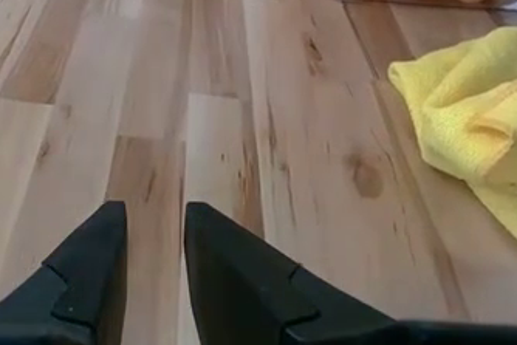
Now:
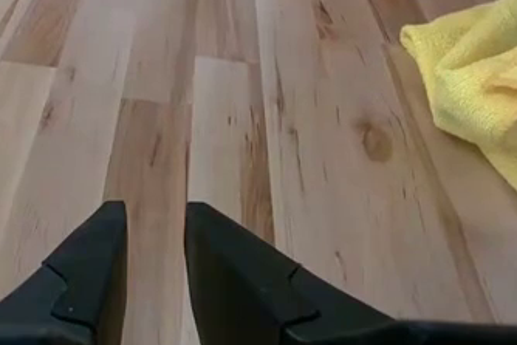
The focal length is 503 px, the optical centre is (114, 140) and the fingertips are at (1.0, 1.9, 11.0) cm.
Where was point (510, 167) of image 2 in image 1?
[497, 204]
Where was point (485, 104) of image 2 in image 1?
[469, 143]
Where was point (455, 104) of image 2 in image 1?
[441, 142]
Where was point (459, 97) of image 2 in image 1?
[444, 136]
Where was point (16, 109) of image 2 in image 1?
[13, 146]
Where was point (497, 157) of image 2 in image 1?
[485, 193]
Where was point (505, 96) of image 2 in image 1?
[487, 136]
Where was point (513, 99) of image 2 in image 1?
[494, 139]
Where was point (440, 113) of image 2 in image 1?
[428, 150]
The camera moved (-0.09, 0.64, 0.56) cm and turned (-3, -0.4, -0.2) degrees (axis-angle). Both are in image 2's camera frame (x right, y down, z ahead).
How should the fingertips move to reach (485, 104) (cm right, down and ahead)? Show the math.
Match in image 1: (469, 143)
Lens distortion: small
Without the rotation = (469, 143) rotated by (3, 0.4, 0.2) degrees = (475, 118)
Parallax in y = 118 - 104 = 14 px
Pixels from centre = 118 - 140 = -22 px
Depth = (focal length * move down - pixels from centre * move ahead) / parallax = (503 * 0.64 - (-22) * 0.56) / 14 = (321.92 - (-12.32)) / 14 = 334.24 / 14 = 23.9 cm
Right of the camera ≈ 17.8 cm
Down from the camera ≈ -1.7 cm
Offset = (right, down, depth) - fingertips = (17.8, -1.7, 23.9) - (1.0, 1.9, 11.0) = (16.8, -3.6, 12.9) cm
Between the fingers? no
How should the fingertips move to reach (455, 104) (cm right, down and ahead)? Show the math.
Match in image 1: (441, 142)
Lens distortion: small
Without the rotation = (441, 142) rotated by (3, 0.4, 0.2) degrees = (446, 117)
Parallax in y = 117 - 104 = 13 px
Pixels from centre = 117 - 140 = -23 px
Depth = (focal length * move down - pixels from centre * move ahead) / parallax = (503 * 0.64 - (-23) * 0.56) / 13 = (321.92 - (-12.88)) / 13 = 334.8 / 13 = 25.8 cm
Right of the camera ≈ 17.7 cm
Down from the camera ≈ -1.9 cm
Offset = (right, down, depth) - fingertips = (17.7, -1.9, 25.8) - (1.0, 1.9, 11.0) = (16.7, -3.8, 14.8) cm
Between the fingers? no
